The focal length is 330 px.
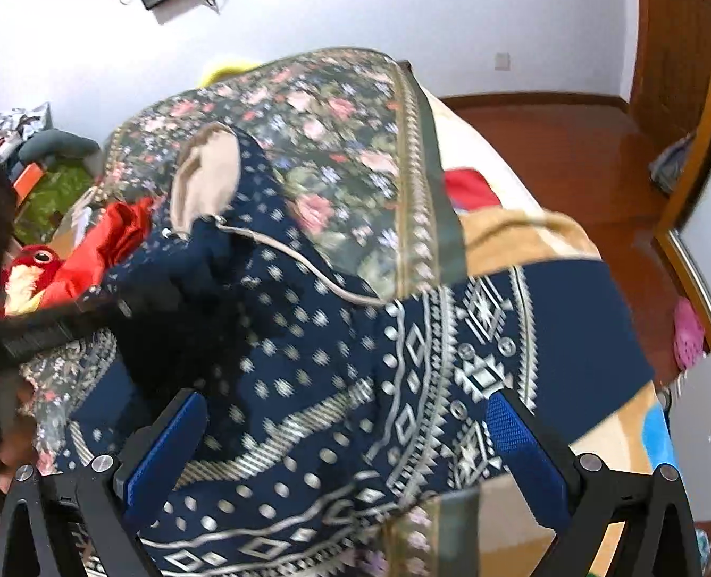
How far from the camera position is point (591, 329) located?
0.682 ft

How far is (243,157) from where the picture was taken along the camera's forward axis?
374 mm

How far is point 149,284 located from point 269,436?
0.12m

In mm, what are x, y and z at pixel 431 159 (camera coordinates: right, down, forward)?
(108, -185, 434)

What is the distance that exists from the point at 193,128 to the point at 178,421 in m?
0.69

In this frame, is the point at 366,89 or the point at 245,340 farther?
the point at 366,89

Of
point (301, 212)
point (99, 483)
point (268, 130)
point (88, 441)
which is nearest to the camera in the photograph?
point (99, 483)

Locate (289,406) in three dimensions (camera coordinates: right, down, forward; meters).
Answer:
(-0.042, 0.076, 0.199)

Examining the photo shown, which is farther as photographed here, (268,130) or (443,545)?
(268,130)

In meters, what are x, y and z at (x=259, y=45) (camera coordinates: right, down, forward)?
(-0.401, -1.057, 1.090)

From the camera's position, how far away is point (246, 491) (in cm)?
17.0

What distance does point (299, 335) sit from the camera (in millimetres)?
244

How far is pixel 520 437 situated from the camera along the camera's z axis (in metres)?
0.08

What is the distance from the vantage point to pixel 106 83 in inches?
39.71

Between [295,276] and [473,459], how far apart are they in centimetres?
19.9

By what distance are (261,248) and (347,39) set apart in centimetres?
133.1

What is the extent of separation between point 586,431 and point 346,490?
0.16 meters

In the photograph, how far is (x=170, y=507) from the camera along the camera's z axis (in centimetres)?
15.3

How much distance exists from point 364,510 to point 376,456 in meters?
0.04

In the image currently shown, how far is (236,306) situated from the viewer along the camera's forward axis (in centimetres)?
26.5

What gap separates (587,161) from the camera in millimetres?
1064

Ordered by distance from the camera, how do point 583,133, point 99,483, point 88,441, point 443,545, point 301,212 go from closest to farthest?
1. point 99,483
2. point 443,545
3. point 88,441
4. point 301,212
5. point 583,133

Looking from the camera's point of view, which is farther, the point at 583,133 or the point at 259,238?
the point at 583,133
